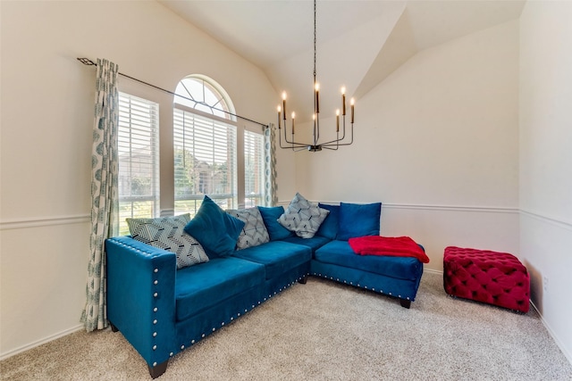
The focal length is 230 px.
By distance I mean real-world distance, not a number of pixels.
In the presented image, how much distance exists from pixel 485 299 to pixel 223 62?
4167 mm

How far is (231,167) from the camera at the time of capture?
338 cm

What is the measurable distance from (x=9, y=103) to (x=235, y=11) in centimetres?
221

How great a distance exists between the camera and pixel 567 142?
5.37 ft

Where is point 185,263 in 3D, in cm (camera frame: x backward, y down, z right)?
(-204, 66, -90)

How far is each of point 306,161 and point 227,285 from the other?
10.0 ft

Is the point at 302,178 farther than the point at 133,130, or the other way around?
the point at 302,178

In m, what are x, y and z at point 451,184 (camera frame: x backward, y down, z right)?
(-3.00, -0.08, 2.20)

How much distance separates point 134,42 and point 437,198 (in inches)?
158

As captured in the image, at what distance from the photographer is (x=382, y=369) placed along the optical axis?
1457 mm

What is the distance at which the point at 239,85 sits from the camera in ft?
11.3

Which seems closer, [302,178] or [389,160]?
[389,160]

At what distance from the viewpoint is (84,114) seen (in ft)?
6.37

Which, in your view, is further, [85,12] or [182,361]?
[85,12]

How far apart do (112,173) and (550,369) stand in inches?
137

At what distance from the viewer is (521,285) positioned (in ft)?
6.77

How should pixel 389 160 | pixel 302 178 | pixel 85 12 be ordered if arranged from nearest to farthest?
pixel 85 12, pixel 389 160, pixel 302 178

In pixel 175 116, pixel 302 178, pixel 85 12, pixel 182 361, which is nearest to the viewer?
pixel 182 361

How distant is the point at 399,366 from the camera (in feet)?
4.87

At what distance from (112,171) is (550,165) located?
12.3 feet

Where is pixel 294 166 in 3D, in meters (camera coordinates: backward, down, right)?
(-4.53, -0.48, 0.17)

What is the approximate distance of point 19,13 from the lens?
1646 mm

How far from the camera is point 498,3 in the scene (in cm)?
243
